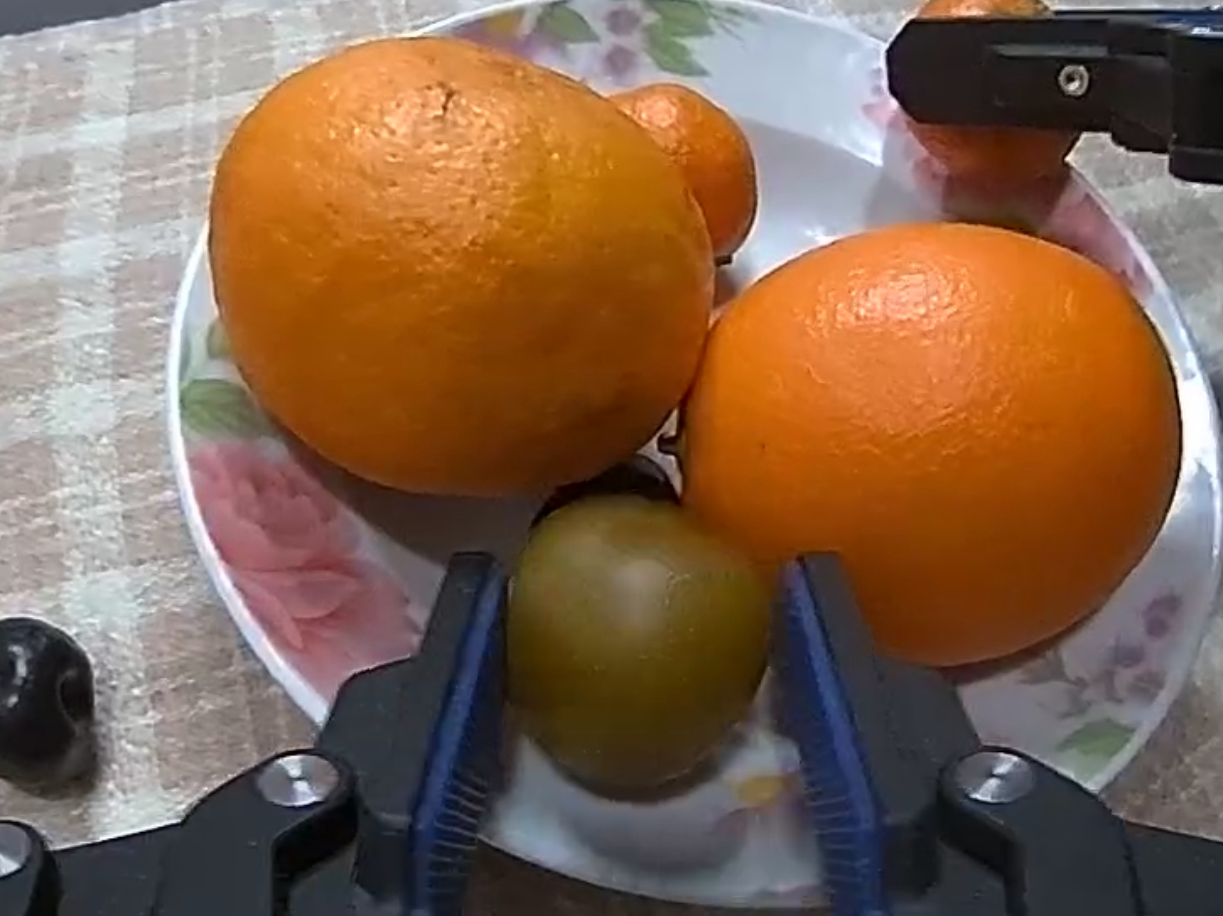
Input: If a tool sweeps the greenish-brown fruit @ (638,660) rightward in the camera image, does the greenish-brown fruit @ (638,660) get closer to the mandarin @ (996,152)?
Output: yes
Input: Does moving the mandarin @ (996,152) a short way to the right in the image take it farther from the dark cherry @ (22,695)?
Output: yes
Input: In a selfie-style mirrored version of this photo, is the floral plate @ (263,545) on the right side?
Output: yes
Input: If the photo were rotated 180 degrees, would the dark cherry @ (22,695) be to the right or left of the greenish-brown fruit @ (638,660)?
Output: right
